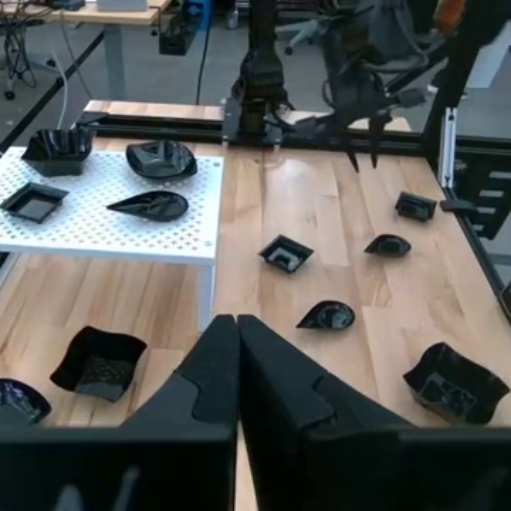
Horizontal move in the image needed to bring the glossy black polygonal mini plate located at (456, 388) to the glossy black dish located at (97, 369): left.
Left/right direction to push the small black plate located at (37, 199) to the glossy black polygonal mini plate located at (456, 388): right.
Looking at the image, the glossy black dish located at (97, 369) is positioned relative to the small black plate located at (37, 199) in this vertical direction: down.
Vertical direction of the small black plate located at (37, 199) from the glossy black polygonal mini plate located at (456, 388) in the frame: up
